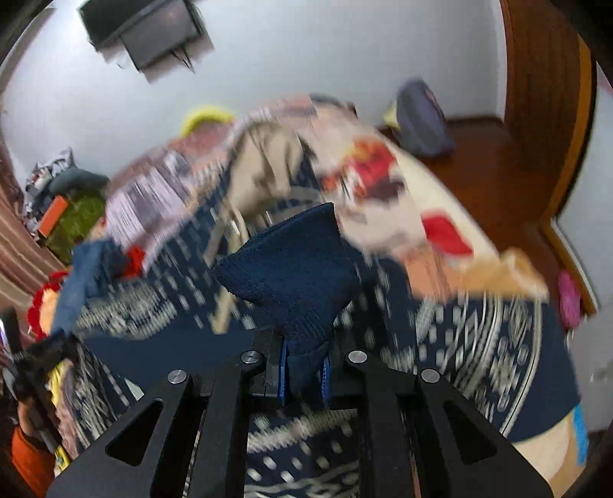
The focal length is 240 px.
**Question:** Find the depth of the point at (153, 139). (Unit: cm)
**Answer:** 115.1cm

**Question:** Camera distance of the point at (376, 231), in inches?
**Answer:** 11.5in

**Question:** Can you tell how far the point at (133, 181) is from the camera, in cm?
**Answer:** 48.7cm

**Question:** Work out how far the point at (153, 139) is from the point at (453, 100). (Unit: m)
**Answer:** 1.946m

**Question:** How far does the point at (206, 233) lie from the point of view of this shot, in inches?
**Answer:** 11.3in

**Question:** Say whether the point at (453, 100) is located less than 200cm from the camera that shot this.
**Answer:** yes

